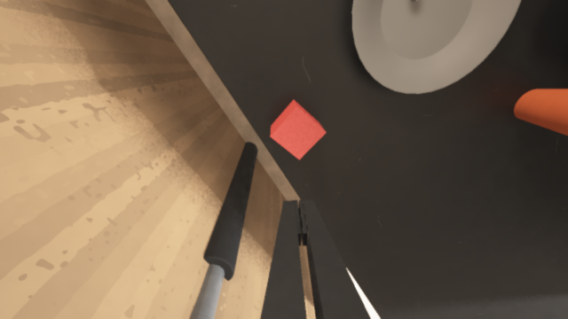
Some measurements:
- Is the plate at column 427, row 39 left or right of the gripper, and by how much? Give it in millimeters. Count left as positive.
= -186
- Relative to the TCP, is pixel column 500, row 112 off to the right? Write 1 for yes and 0 for no.
= 1
- The cup at column 545, row 108 on the left side of the tool? Write 1 for yes and 0 for no.
= 0
- fingertips to the cup at column 545, row 108, forward component along the gripper's axis only? Give it in millimeters.
= 171
